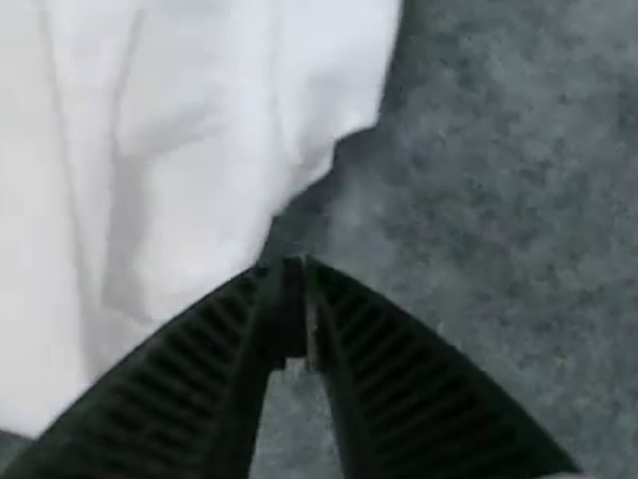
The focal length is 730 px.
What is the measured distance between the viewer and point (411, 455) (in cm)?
8.8

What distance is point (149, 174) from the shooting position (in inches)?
5.49

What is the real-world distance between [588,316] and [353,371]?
8.3cm

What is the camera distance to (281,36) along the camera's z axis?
12.0 centimetres

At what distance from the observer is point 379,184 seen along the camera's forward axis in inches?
5.96

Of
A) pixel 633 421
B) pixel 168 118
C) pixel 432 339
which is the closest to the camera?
pixel 432 339

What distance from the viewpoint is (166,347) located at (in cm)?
10.6

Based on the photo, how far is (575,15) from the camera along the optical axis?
0.138 m

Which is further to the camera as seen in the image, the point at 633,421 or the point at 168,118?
the point at 633,421

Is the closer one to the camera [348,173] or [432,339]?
[432,339]

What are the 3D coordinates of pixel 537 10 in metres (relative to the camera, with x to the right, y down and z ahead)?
(0.042, -0.044, 0.138)

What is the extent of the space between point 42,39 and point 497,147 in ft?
0.295

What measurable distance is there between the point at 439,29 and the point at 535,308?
0.217 feet

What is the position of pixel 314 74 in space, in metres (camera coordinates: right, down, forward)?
(-0.001, -0.027, 0.120)

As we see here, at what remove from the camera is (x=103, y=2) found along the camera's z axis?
13.0cm

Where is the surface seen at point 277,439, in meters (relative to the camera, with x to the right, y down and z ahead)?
(-0.009, 0.047, 0.177)

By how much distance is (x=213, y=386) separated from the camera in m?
0.099

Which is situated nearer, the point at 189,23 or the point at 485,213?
the point at 189,23

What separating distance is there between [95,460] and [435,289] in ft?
0.297

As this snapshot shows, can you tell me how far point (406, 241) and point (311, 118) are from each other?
0.143ft

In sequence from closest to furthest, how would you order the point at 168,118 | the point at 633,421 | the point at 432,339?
the point at 432,339, the point at 168,118, the point at 633,421

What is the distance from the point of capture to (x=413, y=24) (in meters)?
0.139

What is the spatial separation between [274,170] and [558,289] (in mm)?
73
